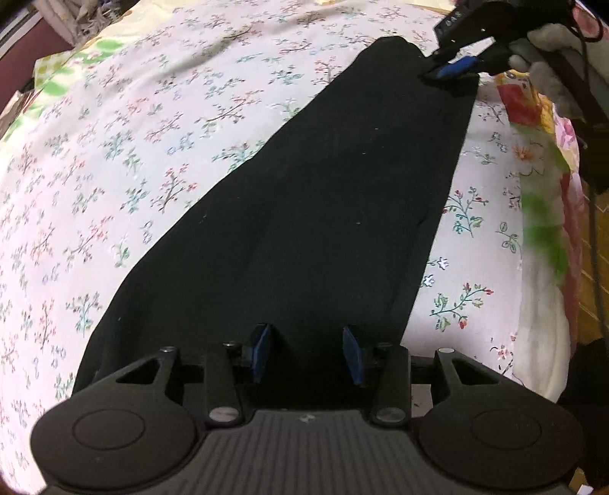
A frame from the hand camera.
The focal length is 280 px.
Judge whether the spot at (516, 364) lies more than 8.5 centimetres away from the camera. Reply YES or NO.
YES.
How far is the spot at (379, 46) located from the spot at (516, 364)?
37.2 centimetres.
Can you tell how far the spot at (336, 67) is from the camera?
28.5 centimetres.
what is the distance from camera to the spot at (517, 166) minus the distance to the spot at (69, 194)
-5.5 centimetres.
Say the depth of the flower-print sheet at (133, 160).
26.9 centimetres.
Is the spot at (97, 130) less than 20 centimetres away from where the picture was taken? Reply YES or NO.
NO.
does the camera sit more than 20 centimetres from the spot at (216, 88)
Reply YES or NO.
YES.
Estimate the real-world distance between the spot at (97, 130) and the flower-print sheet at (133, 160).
14.5 centimetres.
